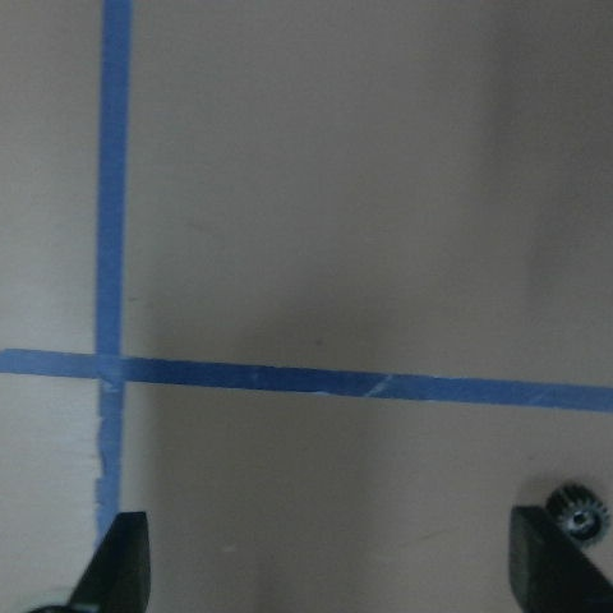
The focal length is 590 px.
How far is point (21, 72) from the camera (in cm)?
20.0
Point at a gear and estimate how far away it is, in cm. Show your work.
Position in the image: (575, 508)
Edge pixels: (558, 489), (602, 537)
Span in the image = √((602 − 558)² + (537 − 489)²) = 65 px
Real span ≈ 2.5 cm
Distance from the camera = focal length × real span ÷ span in the image = 590 × 2.5 ÷ 65 = 22.7 cm
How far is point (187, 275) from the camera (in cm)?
21.0
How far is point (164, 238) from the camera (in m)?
0.21
